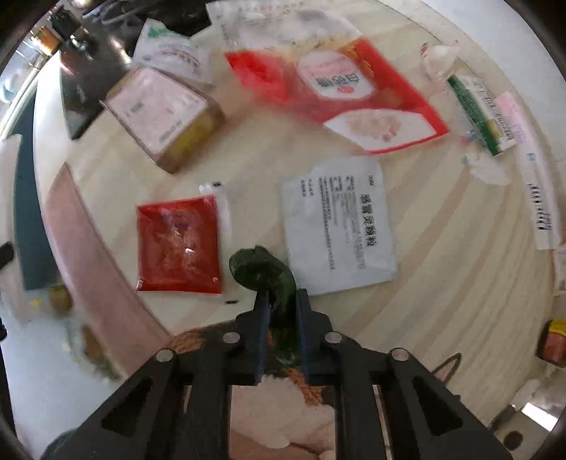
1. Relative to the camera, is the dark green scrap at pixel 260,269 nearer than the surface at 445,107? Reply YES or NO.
YES
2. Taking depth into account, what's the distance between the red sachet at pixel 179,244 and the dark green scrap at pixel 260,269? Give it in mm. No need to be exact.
about 53 mm
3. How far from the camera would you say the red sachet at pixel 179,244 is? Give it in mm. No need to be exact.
about 119 mm
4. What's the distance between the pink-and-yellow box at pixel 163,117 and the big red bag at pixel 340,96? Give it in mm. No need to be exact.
about 125 mm
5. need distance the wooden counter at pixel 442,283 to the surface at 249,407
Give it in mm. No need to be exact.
about 161 mm
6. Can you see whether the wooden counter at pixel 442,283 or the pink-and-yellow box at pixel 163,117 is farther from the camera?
the wooden counter
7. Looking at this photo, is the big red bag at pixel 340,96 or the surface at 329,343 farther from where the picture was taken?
the big red bag at pixel 340,96
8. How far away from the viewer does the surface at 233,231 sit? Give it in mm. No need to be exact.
about 128 mm
